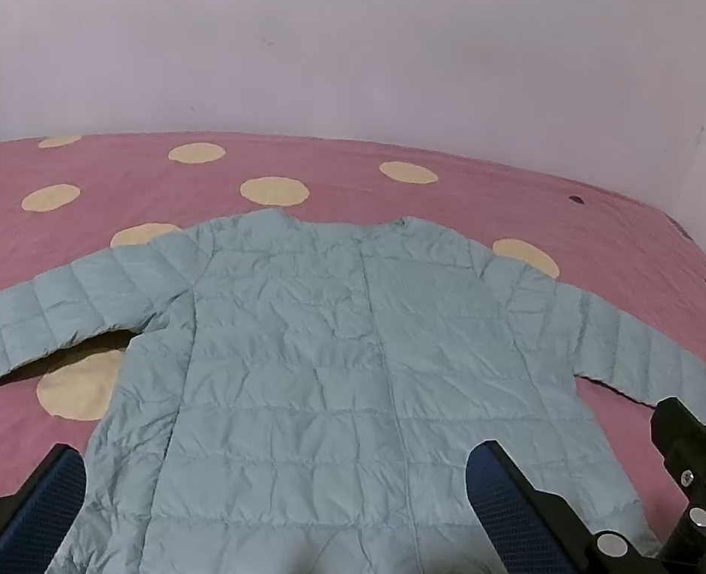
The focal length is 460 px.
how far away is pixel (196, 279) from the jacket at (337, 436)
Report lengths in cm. around 24.8 centimeters
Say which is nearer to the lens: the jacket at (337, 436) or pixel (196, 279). the jacket at (337, 436)
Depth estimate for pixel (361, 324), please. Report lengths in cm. around 46.1 centimeters
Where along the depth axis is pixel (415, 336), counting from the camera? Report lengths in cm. around 46.2 centimeters
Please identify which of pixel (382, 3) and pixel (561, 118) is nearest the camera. pixel (382, 3)
